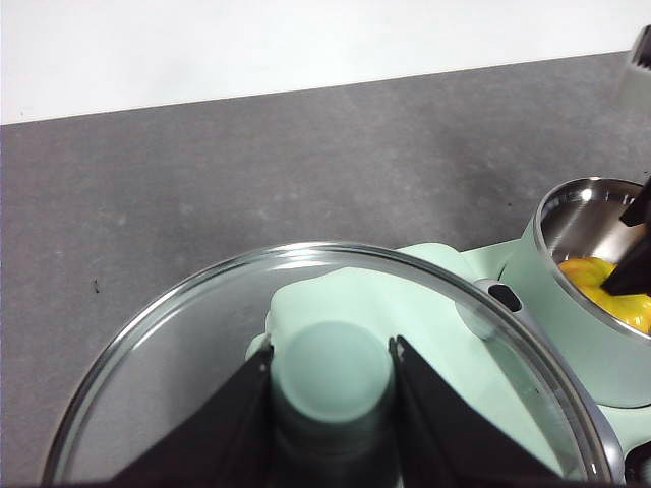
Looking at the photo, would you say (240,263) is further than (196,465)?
Yes

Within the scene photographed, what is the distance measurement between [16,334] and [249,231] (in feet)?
0.730

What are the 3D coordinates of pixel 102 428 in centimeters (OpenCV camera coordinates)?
(-7.2, 5.8, 14.5)

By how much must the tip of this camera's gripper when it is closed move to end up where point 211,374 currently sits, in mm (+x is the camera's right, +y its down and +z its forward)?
(-46, 18, 46)

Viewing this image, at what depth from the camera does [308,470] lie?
106 mm

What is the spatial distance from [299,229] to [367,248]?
31.2cm

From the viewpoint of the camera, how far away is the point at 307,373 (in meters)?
0.105

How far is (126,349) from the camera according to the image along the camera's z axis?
16.0 cm

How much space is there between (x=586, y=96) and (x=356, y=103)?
0.370 meters

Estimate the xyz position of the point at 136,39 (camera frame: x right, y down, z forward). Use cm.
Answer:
(-23.0, -24.1, 54.3)

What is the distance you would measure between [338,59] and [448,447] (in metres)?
0.657

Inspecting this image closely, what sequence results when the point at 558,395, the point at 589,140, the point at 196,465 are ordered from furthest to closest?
the point at 589,140 → the point at 558,395 → the point at 196,465

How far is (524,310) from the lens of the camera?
11.93 inches

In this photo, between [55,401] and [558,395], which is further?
[55,401]

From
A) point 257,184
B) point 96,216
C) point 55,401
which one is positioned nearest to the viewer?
point 55,401

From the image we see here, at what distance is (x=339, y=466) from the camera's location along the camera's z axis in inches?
4.12

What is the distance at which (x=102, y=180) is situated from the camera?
1.689ft

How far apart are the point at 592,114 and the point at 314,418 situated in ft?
2.469

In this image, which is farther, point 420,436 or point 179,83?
point 179,83

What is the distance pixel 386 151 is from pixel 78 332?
15.74 inches

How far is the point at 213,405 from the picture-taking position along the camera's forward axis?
0.287ft

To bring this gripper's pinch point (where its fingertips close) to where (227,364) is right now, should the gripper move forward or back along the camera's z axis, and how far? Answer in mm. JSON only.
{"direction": "forward", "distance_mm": 48}

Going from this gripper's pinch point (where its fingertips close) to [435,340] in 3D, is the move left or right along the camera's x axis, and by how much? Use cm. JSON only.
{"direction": "right", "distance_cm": 3.9}

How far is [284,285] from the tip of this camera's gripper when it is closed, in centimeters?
6.5

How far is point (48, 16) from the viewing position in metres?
0.493

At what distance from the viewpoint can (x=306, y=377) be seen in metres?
0.104

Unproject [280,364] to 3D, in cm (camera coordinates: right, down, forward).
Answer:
(-1.2, 2.7, 10.2)
